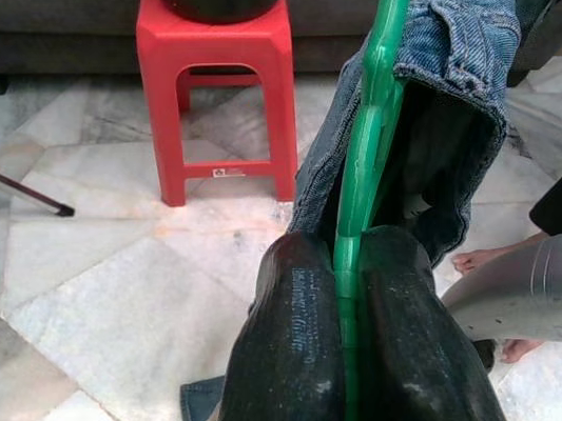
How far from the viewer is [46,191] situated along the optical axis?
99.1cm

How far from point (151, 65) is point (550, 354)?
96.1cm

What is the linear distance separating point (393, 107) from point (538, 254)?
1.198 feet

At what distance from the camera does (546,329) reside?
1.237ft

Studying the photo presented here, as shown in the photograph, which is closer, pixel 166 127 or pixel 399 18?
pixel 399 18

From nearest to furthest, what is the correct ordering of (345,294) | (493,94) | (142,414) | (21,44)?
(345,294) < (493,94) < (142,414) < (21,44)

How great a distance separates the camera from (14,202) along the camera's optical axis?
970 millimetres

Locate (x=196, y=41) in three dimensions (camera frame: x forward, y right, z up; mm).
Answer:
(731, -143, 285)

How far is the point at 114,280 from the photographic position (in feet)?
2.873

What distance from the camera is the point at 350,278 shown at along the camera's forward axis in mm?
76

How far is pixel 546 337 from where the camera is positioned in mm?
388

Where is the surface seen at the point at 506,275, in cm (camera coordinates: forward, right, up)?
(40.6, 22.2, -6.4)

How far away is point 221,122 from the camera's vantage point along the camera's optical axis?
116.2 cm

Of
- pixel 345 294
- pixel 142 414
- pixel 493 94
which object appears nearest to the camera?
pixel 345 294

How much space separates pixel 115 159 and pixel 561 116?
1.263 meters

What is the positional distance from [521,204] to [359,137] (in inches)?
43.97

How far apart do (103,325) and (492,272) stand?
27.58 inches

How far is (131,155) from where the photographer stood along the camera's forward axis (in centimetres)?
106.5

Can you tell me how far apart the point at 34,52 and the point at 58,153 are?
241 millimetres

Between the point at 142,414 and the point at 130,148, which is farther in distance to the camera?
the point at 130,148

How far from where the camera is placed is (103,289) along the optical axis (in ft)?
2.834

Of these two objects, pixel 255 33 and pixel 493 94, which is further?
pixel 255 33

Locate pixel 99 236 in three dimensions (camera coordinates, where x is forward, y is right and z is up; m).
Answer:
(0.933, -0.391, -0.056)
